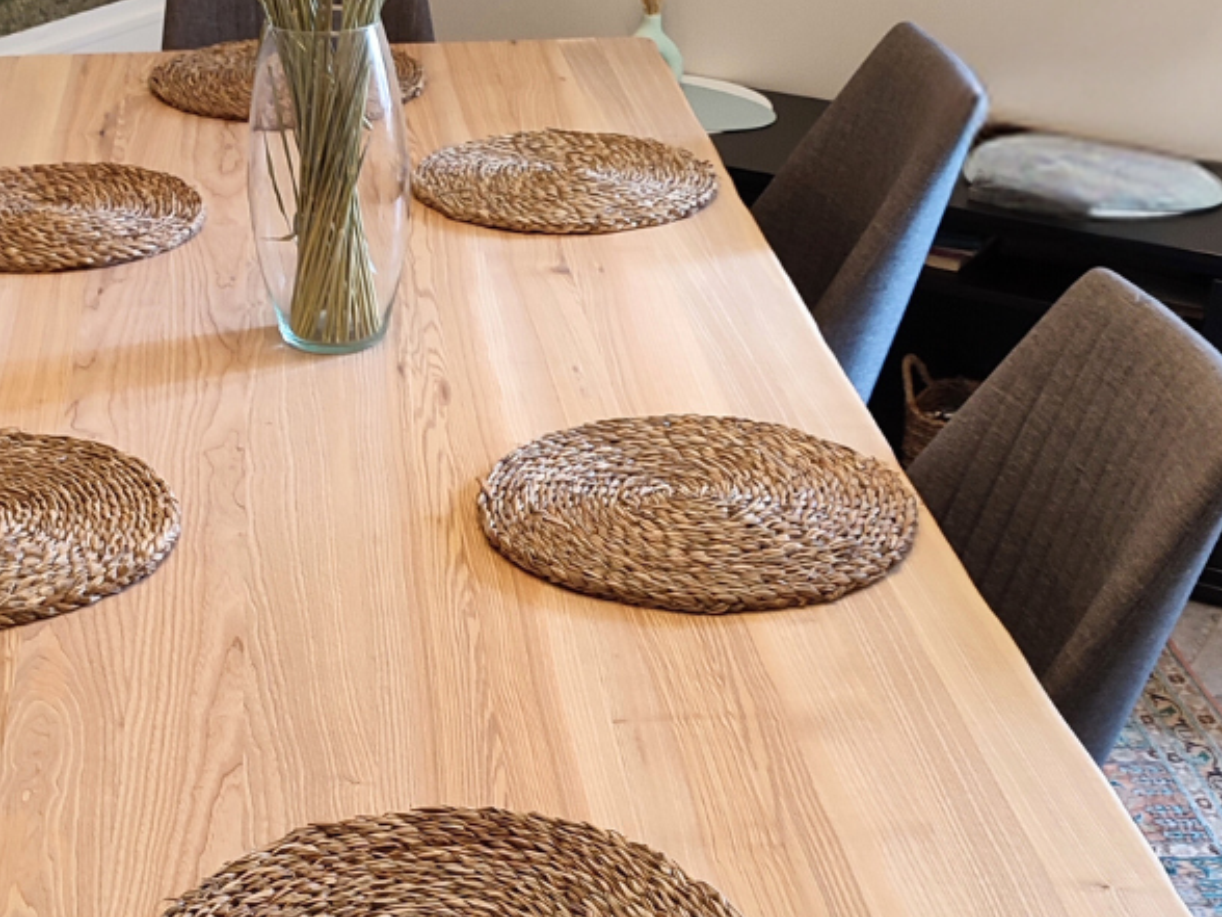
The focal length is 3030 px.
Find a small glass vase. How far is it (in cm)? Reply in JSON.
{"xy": [327, 184], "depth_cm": 271.2}
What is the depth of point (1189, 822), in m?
3.476
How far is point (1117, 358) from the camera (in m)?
2.607
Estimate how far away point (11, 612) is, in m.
2.403
